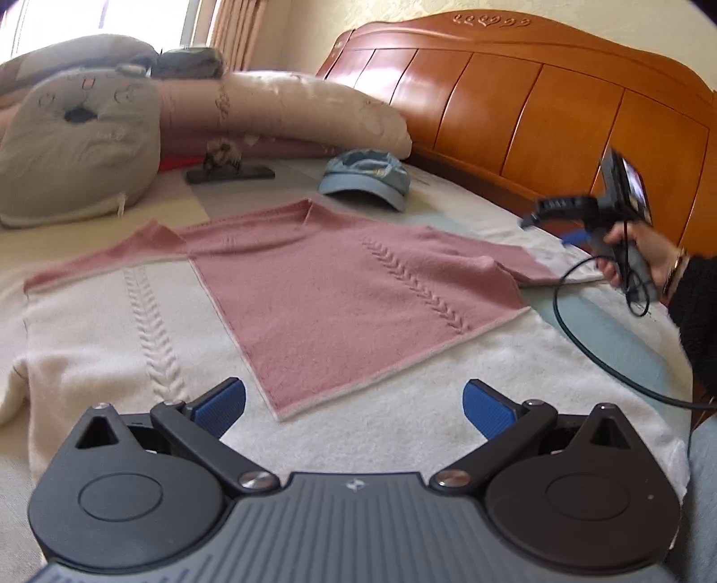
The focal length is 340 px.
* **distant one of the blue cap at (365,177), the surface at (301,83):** the surface at (301,83)
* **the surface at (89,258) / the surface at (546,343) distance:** 17.6 inches
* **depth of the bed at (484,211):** 26.8 inches
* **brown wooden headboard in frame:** Y
